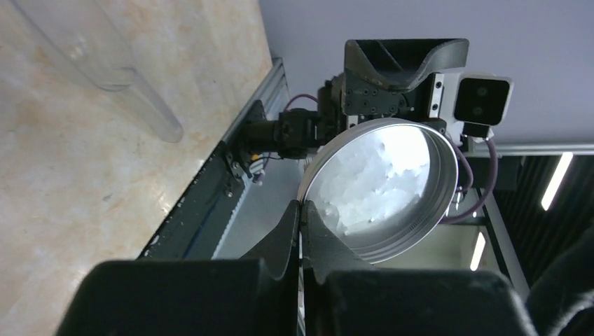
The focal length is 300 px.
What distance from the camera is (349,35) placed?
739 mm

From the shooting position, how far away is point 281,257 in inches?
3.12

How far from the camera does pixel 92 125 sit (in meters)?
0.28

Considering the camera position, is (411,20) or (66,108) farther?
(411,20)

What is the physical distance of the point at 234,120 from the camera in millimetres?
557

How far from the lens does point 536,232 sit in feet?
11.85

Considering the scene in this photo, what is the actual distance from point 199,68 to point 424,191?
39.6cm

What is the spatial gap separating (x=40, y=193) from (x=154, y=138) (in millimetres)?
138

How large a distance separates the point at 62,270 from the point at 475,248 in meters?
5.18

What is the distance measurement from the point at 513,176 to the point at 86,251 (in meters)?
1.07

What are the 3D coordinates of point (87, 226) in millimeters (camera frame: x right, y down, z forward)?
(-199, 54, 277)

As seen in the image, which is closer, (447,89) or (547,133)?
(447,89)

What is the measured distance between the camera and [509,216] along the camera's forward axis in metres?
4.24

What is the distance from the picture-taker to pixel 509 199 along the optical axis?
13.969 ft

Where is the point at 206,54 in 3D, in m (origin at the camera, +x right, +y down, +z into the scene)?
(-0.149, -0.177, 0.471)

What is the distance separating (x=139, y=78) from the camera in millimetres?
338

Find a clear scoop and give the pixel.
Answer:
(99,49)

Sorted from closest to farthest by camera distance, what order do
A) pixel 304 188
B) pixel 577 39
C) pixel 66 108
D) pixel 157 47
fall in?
pixel 304 188 → pixel 66 108 → pixel 157 47 → pixel 577 39
